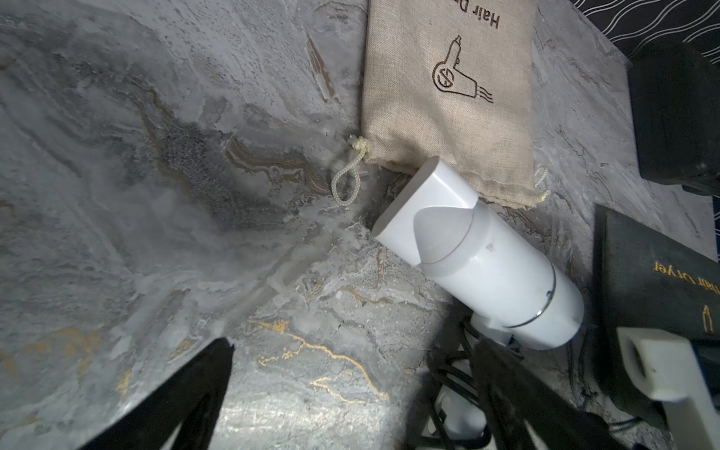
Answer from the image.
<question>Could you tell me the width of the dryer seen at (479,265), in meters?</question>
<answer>0.060 m.</answer>
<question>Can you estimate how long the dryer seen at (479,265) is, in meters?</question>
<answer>0.158 m.</answer>
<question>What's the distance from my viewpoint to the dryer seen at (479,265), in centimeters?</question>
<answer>16.2 cm.</answer>
